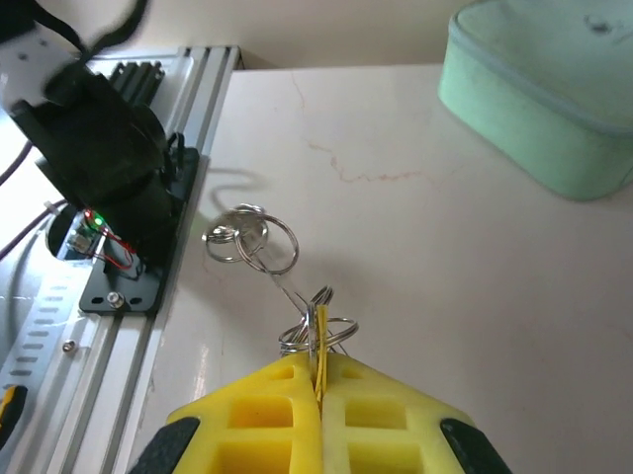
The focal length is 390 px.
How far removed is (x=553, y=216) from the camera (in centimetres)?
36.2

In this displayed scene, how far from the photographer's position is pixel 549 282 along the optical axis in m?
0.325

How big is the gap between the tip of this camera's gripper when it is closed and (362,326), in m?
0.228

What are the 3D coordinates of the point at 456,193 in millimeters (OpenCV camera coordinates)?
(141, -44, 385)

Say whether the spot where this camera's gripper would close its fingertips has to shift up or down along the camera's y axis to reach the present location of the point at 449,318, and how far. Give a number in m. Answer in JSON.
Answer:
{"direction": "down", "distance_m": 0.033}

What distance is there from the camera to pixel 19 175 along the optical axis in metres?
0.441

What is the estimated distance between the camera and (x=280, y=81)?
0.506 metres

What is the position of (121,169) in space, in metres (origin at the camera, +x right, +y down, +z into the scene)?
(-0.137, -0.048, 0.274)

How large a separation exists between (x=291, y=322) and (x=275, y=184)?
153 millimetres

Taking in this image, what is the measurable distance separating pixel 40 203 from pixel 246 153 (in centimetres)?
22.8

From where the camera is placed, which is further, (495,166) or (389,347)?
(495,166)

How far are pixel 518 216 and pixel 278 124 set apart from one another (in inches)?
10.91

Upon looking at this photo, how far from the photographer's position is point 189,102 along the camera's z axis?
0.493 m

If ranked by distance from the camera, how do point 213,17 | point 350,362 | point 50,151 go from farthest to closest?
1. point 213,17
2. point 50,151
3. point 350,362

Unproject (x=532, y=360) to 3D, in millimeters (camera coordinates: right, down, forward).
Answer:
(165, 94, 291)

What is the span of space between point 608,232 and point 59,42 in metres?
0.464

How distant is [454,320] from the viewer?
0.313 metres

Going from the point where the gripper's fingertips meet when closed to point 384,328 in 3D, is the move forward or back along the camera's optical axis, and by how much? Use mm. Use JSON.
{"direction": "forward", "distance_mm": 220}

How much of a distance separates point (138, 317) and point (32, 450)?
114 millimetres

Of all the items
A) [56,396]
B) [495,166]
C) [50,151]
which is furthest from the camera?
[495,166]

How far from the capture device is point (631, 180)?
365mm

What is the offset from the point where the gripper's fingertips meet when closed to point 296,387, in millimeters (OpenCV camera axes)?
(-5, -5, -19)

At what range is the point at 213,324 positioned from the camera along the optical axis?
32.4 centimetres

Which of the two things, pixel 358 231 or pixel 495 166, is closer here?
pixel 358 231

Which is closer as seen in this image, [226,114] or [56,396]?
[56,396]

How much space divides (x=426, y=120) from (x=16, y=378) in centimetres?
46.3

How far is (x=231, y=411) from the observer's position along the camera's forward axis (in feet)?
0.223
